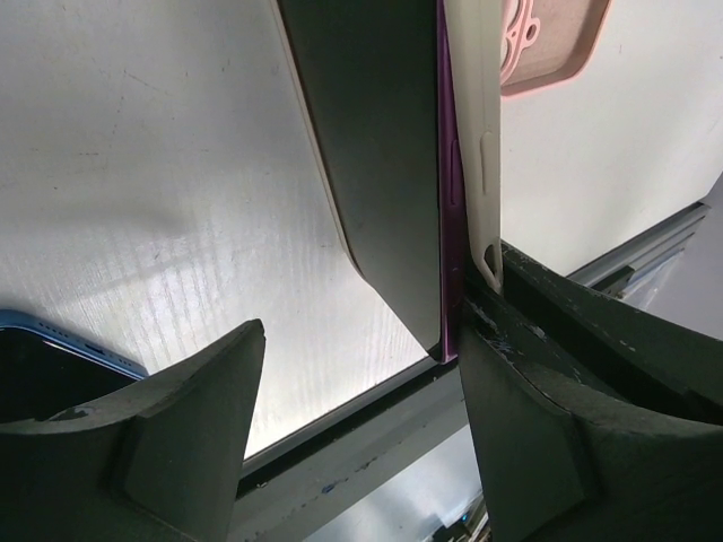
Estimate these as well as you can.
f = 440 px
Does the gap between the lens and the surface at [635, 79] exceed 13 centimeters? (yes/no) yes
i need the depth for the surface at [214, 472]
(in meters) 0.101 meters
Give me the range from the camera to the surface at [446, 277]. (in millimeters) 119 millimeters
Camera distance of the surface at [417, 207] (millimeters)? 113 millimeters
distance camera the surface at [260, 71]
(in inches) 5.4 inches
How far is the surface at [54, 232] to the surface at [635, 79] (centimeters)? 31.4 centimeters
